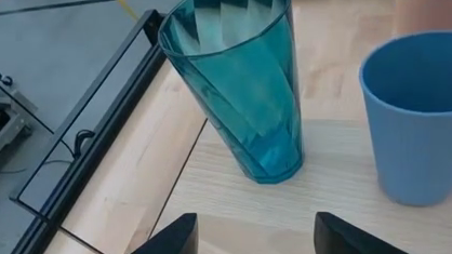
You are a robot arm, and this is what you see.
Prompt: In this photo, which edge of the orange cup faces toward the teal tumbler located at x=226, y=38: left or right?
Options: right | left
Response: left

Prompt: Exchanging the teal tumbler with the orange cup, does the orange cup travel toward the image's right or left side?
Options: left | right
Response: left

